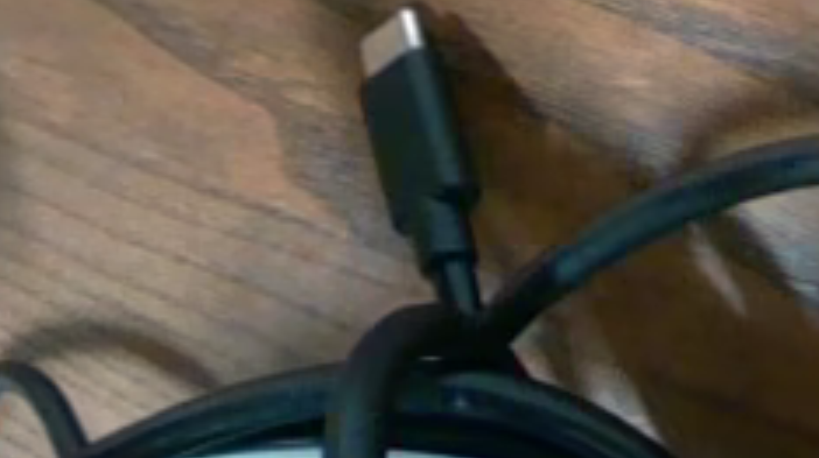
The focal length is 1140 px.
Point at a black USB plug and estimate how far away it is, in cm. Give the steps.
Position in the image: (425, 162)
Edge pixels: (378, 179), (468, 150)
Size in pixels = √((468 − 378)² + (179 − 150)²) = 95 px
Physical size ≈ 1.1 cm
Depth = focal length × physical size / size in pixels = 1140 × 1.1 / 95 = 13.2 cm
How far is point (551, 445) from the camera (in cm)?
10.4
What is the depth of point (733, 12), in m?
0.11
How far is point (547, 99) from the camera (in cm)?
12.3
